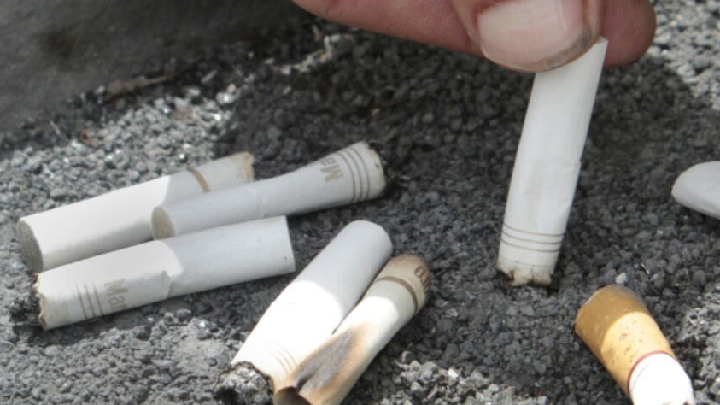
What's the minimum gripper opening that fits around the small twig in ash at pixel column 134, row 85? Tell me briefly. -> 0.2 cm
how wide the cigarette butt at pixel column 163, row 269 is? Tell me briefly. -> Probably around 0.7 cm.
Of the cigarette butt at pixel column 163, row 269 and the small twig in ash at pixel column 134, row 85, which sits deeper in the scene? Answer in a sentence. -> I'd go with the small twig in ash.
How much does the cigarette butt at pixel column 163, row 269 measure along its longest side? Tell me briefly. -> 2.9 cm.
